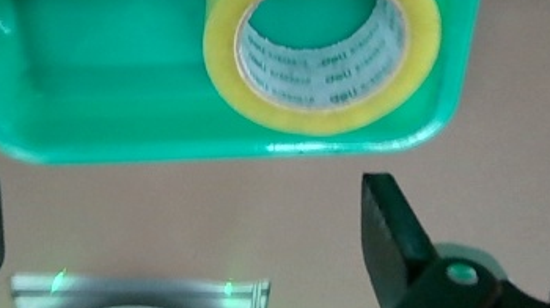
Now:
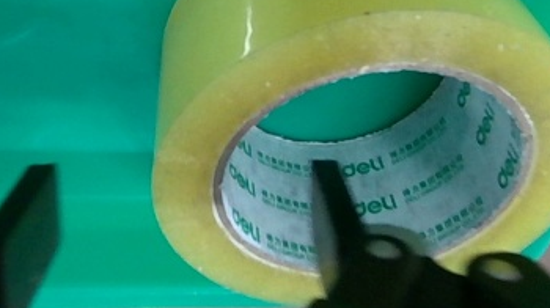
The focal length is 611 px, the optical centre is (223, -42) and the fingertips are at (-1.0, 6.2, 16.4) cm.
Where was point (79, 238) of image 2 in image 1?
[169, 117]
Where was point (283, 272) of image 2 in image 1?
[283, 110]
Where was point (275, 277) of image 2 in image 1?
[279, 113]
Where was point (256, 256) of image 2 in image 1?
[266, 99]
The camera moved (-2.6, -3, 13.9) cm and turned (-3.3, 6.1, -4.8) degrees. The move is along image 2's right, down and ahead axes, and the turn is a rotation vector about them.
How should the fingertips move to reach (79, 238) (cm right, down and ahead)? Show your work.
Match in image 1: (169, 117)
Lens distortion: small
With the camera's turn undone = (169, 117) rotated by (3.3, -6.1, 4.8) degrees = (92, 74)
Shift in y = 74 - 238 = -164 px
Pixels from centre = 74 - (-42) = 116 px
Depth = (focal length * move down - pixels from centre * move ahead) / shift = (611 * (-3) - 116 * 13.9) / (-164) = (-1833 - 1612.4) / (-164) = -3445.4 / (-164) = 21.0 cm
Right of the camera = (x - centre x) * depth / focal length = (79 - 223) * 21.0 / 611 = -4.9 cm
Down from the camera = (y - centre y) * depth / focal length = (238 - (-42)) * 21.0 / 611 = 9.6 cm
Offset = (right, down, depth) - fingertips = (-4.9, 9.6, 21.0) - (-1.0, 6.2, 16.4) = (-3.9, 3.4, 4.6) cm
Is that point where the fingertips would close? no
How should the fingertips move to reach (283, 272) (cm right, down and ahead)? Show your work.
Match in image 1: (283, 110)
Lens distortion: small
With the camera's turn undone = (283, 110) rotated by (3.3, -6.1, 4.8) degrees = (206, 74)
Shift in y = 74 - 272 = -198 px
Pixels from centre = 74 - (-42) = 116 px
Depth = (focal length * move down - pixels from centre * move ahead) / shift = (611 * (-3) - 116 * 13.9) / (-198) = (-1833 - 1612.4) / (-198) = -3445.4 / (-198) = 17.4 cm
Right of the camera = (x - centre x) * depth / focal length = (283 - 223) * 17.4 / 611 = 1.7 cm
Down from the camera = (y - centre y) * depth / focal length = (272 - (-42)) * 17.4 / 611 = 8.9 cm
Offset = (right, down, depth) - fingertips = (1.7, 8.9, 17.4) - (-1.0, 6.2, 16.4) = (2.7, 2.7, 1.0) cm
Is that point where the fingertips would close? no
